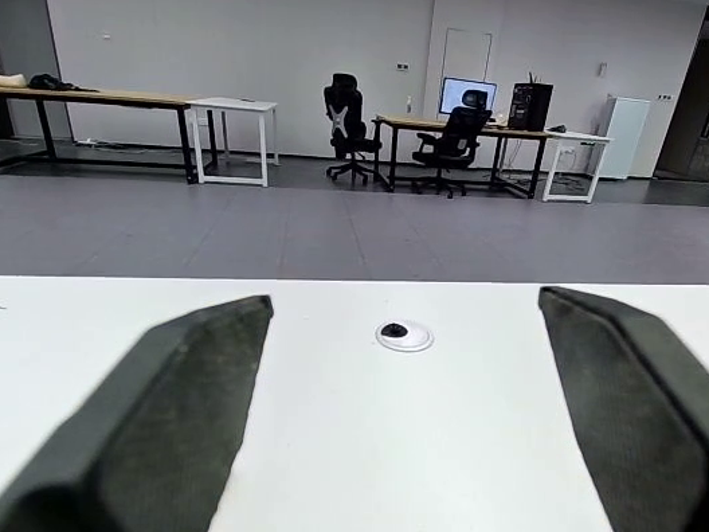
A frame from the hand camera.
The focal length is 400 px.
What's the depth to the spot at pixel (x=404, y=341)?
15.8 inches
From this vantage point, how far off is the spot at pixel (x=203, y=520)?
2.7 inches
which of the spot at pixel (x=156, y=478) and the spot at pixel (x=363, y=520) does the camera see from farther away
the spot at pixel (x=363, y=520)
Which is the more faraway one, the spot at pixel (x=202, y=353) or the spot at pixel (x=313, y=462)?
the spot at pixel (x=313, y=462)
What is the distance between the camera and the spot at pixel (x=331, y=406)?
12.3 inches
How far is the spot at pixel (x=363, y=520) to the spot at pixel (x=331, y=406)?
3.8 inches
